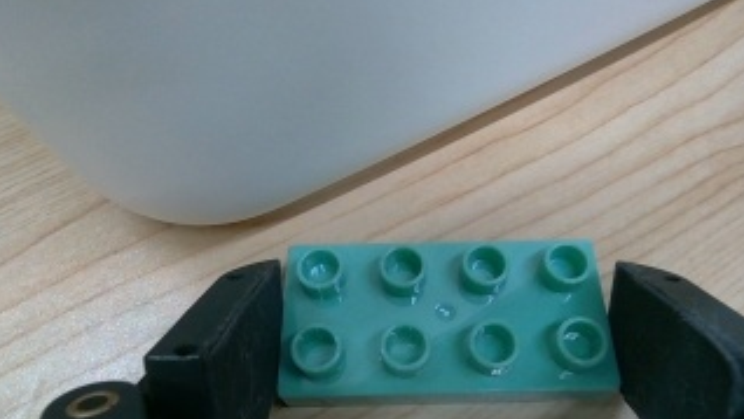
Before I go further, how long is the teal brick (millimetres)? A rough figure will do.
57
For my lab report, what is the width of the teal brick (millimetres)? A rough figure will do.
28
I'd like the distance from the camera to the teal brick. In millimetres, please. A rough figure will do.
89
